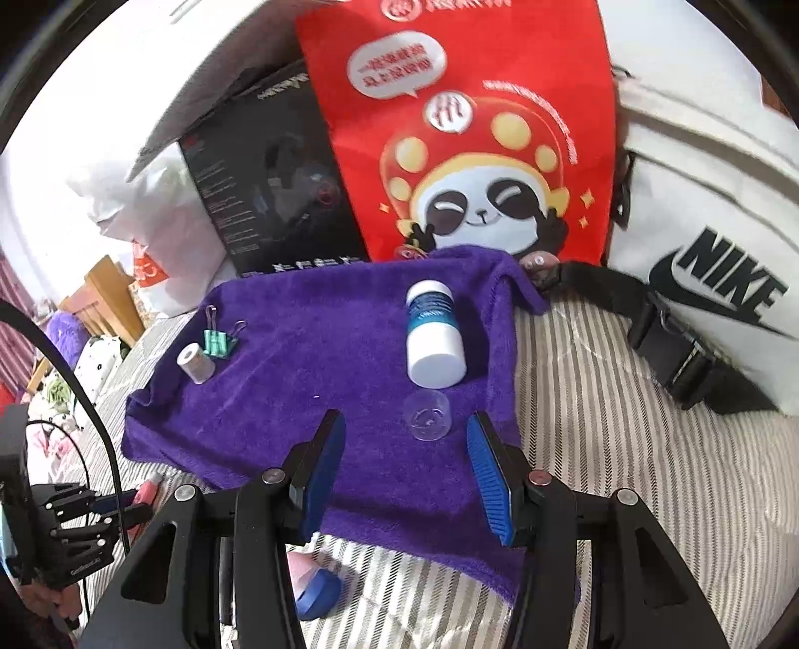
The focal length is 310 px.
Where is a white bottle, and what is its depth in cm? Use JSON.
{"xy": [437, 363], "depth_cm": 18.2}
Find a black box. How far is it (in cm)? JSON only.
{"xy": [259, 156], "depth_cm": 24.6}
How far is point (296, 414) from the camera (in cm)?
21.0
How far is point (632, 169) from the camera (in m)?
0.163
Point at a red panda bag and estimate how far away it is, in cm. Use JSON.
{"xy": [470, 118], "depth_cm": 17.7}
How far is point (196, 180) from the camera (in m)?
0.274
